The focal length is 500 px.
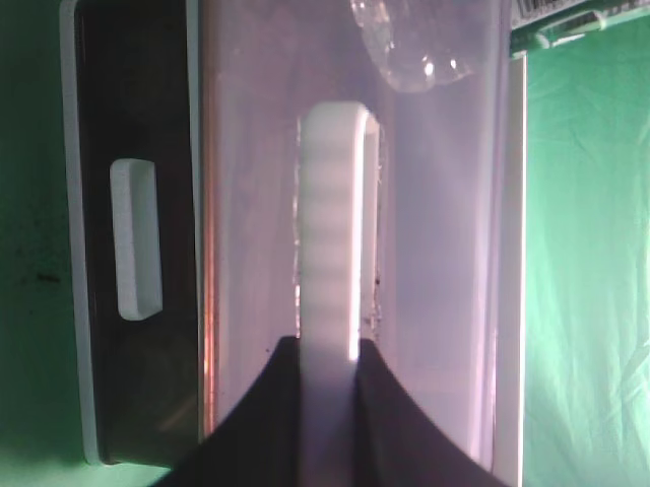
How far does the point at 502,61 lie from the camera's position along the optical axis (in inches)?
11.02

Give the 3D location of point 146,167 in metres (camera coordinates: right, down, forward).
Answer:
(-0.119, -0.038, 0.330)

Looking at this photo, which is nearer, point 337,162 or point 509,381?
point 337,162

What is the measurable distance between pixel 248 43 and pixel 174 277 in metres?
0.160

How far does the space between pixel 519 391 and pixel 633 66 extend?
1.085 ft

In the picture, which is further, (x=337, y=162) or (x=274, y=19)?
(x=274, y=19)

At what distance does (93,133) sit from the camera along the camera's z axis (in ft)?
1.138

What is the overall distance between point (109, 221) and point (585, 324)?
427 mm

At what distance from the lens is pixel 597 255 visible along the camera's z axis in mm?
467

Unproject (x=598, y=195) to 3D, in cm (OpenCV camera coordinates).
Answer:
(24.9, -2.7, 46.2)

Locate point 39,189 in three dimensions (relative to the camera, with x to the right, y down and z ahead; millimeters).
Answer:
(-187, -23, 326)

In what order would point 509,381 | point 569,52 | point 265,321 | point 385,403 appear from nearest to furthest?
point 385,403
point 509,381
point 265,321
point 569,52

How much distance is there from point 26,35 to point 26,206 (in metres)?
0.111

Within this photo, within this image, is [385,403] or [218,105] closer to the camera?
[385,403]

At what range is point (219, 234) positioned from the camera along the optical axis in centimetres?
32.2

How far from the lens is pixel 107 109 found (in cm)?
34.4

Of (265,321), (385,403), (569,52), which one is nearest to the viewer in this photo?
(385,403)

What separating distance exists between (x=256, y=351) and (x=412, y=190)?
5.65 inches

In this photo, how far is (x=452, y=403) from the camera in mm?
282

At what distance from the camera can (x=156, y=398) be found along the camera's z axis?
1.130ft

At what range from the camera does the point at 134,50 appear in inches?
13.35

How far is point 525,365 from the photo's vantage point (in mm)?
493

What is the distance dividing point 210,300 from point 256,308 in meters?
0.032
